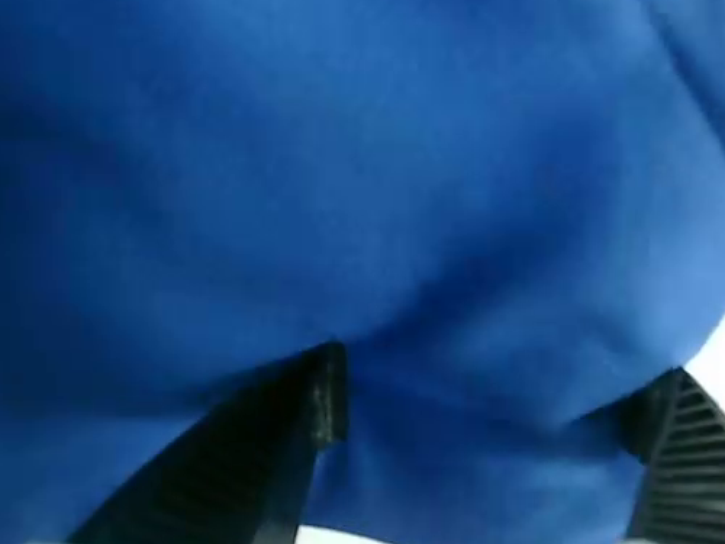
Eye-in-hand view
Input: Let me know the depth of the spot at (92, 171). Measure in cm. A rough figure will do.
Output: 10 cm.
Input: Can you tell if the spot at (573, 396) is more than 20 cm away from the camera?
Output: No.
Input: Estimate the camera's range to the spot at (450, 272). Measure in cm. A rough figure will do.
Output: 11 cm.
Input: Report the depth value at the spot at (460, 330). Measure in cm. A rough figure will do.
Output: 12 cm.
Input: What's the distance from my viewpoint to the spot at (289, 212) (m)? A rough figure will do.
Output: 0.11 m.
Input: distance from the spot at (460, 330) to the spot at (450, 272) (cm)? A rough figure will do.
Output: 1 cm.
